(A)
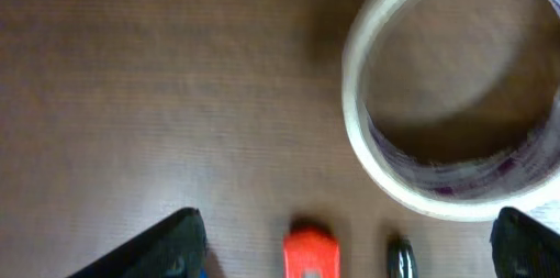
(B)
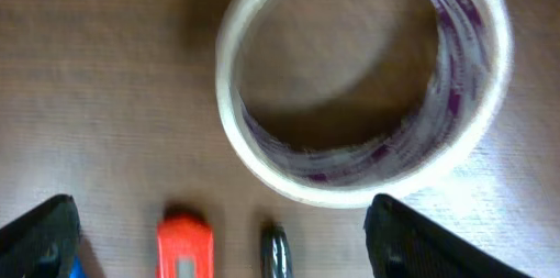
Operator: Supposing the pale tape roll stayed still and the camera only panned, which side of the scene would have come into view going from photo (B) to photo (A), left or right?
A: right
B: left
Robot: B
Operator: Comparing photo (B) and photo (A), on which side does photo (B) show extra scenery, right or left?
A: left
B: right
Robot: B
